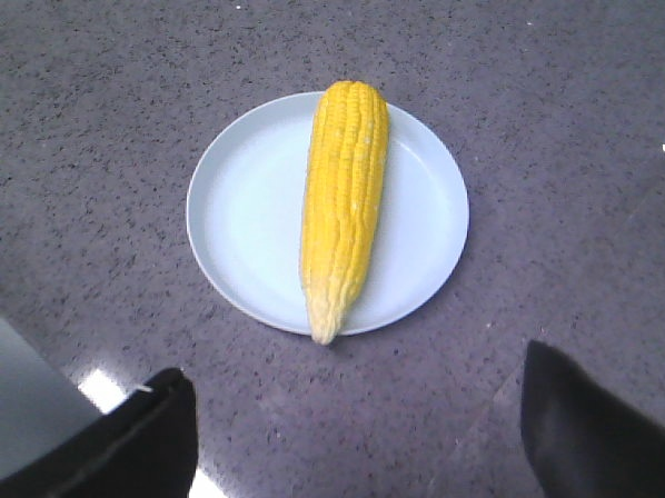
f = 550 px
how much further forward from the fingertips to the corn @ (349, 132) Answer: 0.254 m
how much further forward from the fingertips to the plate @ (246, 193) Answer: 0.271 m
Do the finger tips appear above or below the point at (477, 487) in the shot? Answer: above
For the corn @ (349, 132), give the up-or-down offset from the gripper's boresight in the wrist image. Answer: up: 0.021 m
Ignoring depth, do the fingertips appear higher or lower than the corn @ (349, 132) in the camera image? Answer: lower
